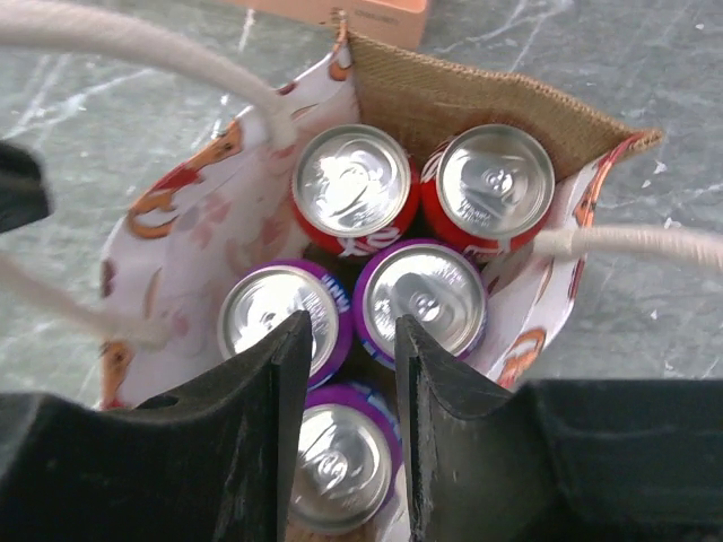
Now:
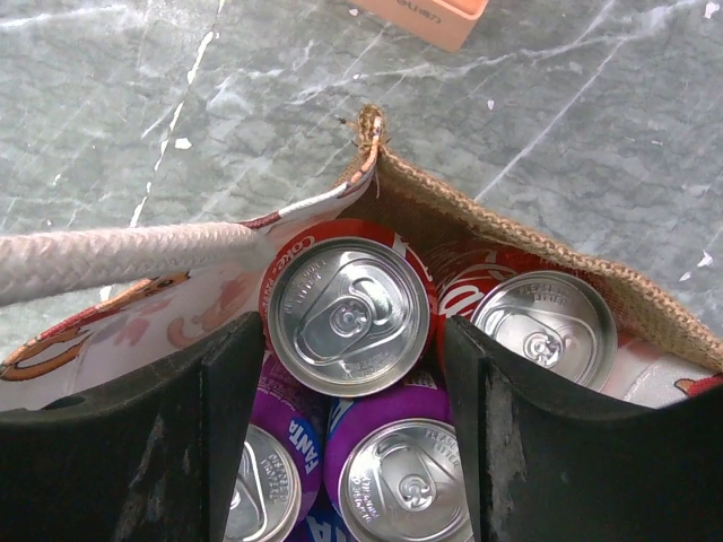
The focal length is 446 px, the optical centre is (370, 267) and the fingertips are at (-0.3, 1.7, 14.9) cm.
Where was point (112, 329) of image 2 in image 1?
[189, 220]
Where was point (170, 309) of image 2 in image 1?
[226, 227]
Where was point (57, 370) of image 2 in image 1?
[157, 242]
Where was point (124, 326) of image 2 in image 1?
[197, 225]
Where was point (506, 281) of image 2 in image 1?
[461, 139]
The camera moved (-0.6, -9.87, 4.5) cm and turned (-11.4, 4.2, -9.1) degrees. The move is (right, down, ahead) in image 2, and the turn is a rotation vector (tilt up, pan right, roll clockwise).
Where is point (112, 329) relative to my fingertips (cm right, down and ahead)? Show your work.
Match in image 1: (189, 220)
Lens distortion: small
With the camera's turn undone = (189, 220) rotated by (11.4, -4.2, 9.1) degrees = (158, 90)
Shift in y = 90 − 329 = -239 px
Pixels from centre = 90 − 267 = -177 px
Depth = (focal length × move down − pixels from centre × move ahead) / shift = (446 × (-9.87) − (-177) × 4.5) / (-239) = (-4402.02 − (-796.5)) / (-239) = -3605.52 / (-239) = 15.1 cm
Right of the camera = (x − centre x) × depth / focal length = (112 − 370) × 15.1 / 446 = -8.7 cm
Down from the camera = (y − centre y) × depth / focal length = (329 − 267) × 15.1 / 446 = 2.1 cm
From the fingertips = (right, down, depth) − fingertips = (-8.7, 2.1, 15.1) − (-0.3, 1.7, 14.9) = (-8.4, 0.4, 0.2) cm
Would the fingertips close on that exact spot? no
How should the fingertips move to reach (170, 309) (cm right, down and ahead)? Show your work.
Match in image 1: (226, 227)
Lens distortion: small
With the camera's turn undone = (226, 227) rotated by (11.4, -4.2, 9.1) degrees = (198, 105)
Shift in y = 105 − 309 = -204 px
Pixels from centre = 105 − 267 = -162 px
Depth = (focal length × move down − pixels from centre × move ahead) / shift = (446 × (-9.87) − (-162) × 4.5) / (-204) = (-4402.02 − (-729)) / (-204) = -3673.02 / (-204) = 18.0 cm
Right of the camera = (x − centre x) × depth / focal length = (170 − 370) × 18.0 / 446 = -8.1 cm
Down from the camera = (y − centre y) × depth / focal length = (309 − 267) × 18.0 / 446 = 1.7 cm
From the fingertips = (right, down, depth) − fingertips = (-8.1, 1.7, 18.0) − (-0.3, 1.7, 14.9) = (-7.8, 0.0, 3.1) cm
Would the fingertips close on that exact spot? no
